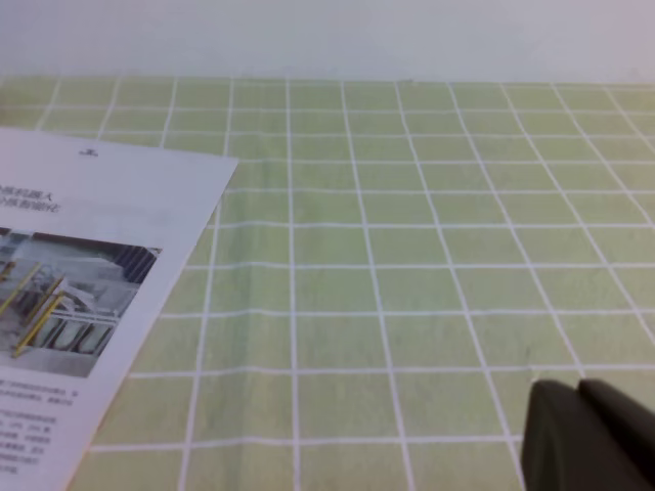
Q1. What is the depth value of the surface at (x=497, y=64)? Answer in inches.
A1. 22.1 inches.

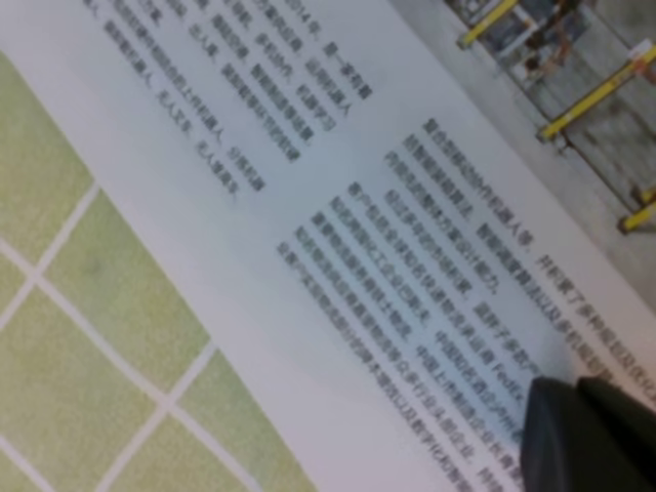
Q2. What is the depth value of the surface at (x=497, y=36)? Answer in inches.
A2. 4.7 inches.

